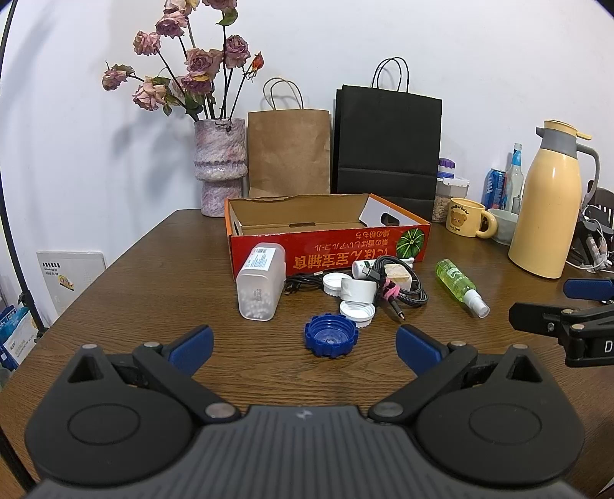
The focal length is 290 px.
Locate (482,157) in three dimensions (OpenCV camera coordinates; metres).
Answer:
(0.552, -0.308, 0.734)

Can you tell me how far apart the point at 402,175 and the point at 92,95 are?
96.5cm

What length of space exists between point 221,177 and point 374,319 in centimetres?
48.3

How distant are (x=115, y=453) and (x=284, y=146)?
0.700 metres

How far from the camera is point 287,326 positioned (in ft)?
1.038

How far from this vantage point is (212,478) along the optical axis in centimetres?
3.7

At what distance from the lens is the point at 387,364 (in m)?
0.262

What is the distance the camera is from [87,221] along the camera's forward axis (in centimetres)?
78.3

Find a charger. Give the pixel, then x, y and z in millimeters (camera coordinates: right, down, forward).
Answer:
[395,286], at (110, 37, 337)

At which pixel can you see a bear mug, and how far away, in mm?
[466, 223], 612 mm

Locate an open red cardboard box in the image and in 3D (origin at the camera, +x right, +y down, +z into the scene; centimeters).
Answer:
[326,253], at (3.1, -0.3, 42.0)

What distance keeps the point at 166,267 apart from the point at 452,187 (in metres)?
0.680

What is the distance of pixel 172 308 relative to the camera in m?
0.335

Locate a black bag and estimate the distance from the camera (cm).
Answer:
[388, 148], 62.4 cm

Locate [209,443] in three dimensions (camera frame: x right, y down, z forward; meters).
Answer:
(-0.019, 0.038, 0.046)

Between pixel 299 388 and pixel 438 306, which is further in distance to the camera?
pixel 438 306

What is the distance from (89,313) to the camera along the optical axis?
0.302 meters

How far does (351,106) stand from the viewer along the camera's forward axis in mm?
587

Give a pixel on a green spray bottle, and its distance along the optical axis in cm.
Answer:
(461, 286), 35.9 cm

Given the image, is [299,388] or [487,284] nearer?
[299,388]

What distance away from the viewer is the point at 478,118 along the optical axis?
26.83 inches

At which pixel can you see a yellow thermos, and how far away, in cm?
(545, 207), 39.8 cm

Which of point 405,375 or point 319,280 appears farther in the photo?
point 319,280
